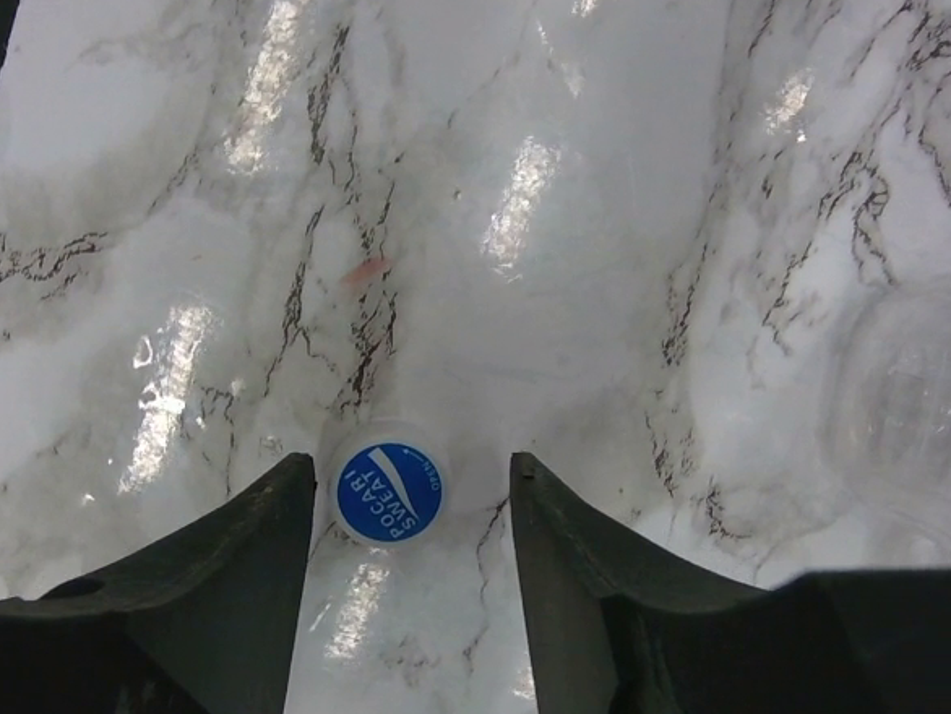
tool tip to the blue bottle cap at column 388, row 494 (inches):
0.3
